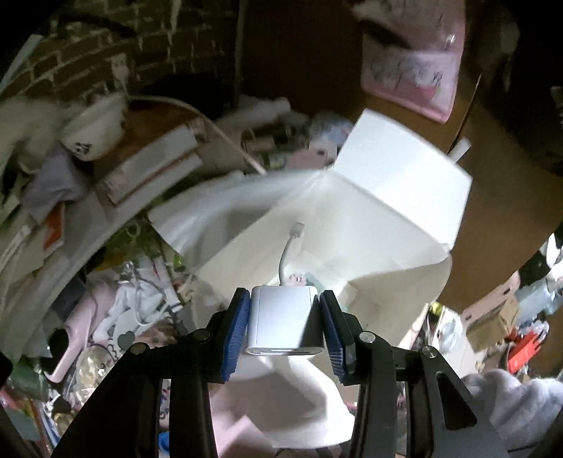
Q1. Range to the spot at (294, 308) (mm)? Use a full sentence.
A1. The spot at (294, 308) lies at roughly 113 mm from the camera.

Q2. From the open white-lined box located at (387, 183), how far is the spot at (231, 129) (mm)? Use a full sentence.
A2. In the real scene, the open white-lined box located at (387, 183) and the spot at (231, 129) are separated by 263 mm, point to point.

